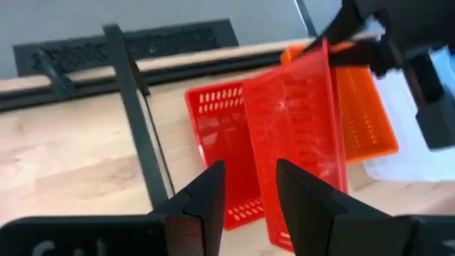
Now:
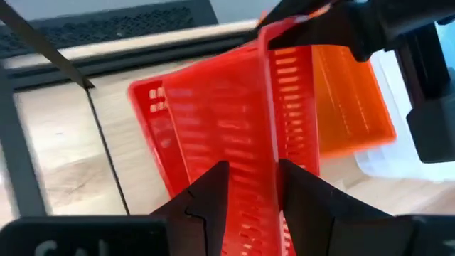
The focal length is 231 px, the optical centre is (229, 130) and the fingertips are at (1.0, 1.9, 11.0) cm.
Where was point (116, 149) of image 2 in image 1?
[166, 145]
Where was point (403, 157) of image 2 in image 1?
[406, 163]
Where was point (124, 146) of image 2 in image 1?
[171, 143]
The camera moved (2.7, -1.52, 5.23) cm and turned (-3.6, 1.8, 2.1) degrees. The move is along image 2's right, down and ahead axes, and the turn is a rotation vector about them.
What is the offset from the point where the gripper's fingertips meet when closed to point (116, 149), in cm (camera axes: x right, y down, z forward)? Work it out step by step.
In image 1: (166, 145)
Lens distortion: small
Corrected for the turn = (166, 145) rotated by (3.6, -1.8, -2.1) degrees = (159, 133)
Parallax in x = 159 − 116 = 43 px
Pixels from centre = 159 − 229 = -70 px
Depth = (focal length × move right − pixels from centre × move ahead) / parallax = (231 × 2.7 − (-70) × 5.23) / 43 = (623.7 − (-366.1)) / 43 = 989.8 / 43 = 23.0 cm
Right of the camera = (x − centre x) × depth / focal length = (116 − 229) × 23.0 / 231 = -11.3 cm
Down from the camera = (y − centre y) × depth / focal length = (149 − 130) × 23.0 / 231 = 1.9 cm
From the fingertips = (right, down, depth) − fingertips = (-11.3, 1.9, 23.0) − (1.0, 1.9, 11.0) = (-12.3, 0.0, 12.0) cm
Between the fingers? no
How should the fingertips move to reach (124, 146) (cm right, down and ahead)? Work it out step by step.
In image 1: (171, 143)
Lens distortion: small
Corrected for the turn = (171, 143) rotated by (3.6, -1.8, -2.1) degrees = (164, 131)
Parallax in x = 164 − 124 = 40 px
Pixels from centre = 164 − 229 = -65 px
Depth = (focal length × move right − pixels from centre × move ahead) / parallax = (231 × 2.7 − (-65) × 5.23) / 40 = (623.7 − (-339.95)) / 40 = 963.65 / 40 = 24.1 cm
Right of the camera = (x − centre x) × depth / focal length = (124 − 229) × 24.1 / 231 = -11.0 cm
Down from the camera = (y − centre y) × depth / focal length = (146 − 130) × 24.1 / 231 = 1.7 cm
From the fingertips = (right, down, depth) − fingertips = (-11.0, 1.7, 24.1) − (1.0, 1.9, 11.0) = (-12.0, -0.2, 13.1) cm
Between the fingers? no
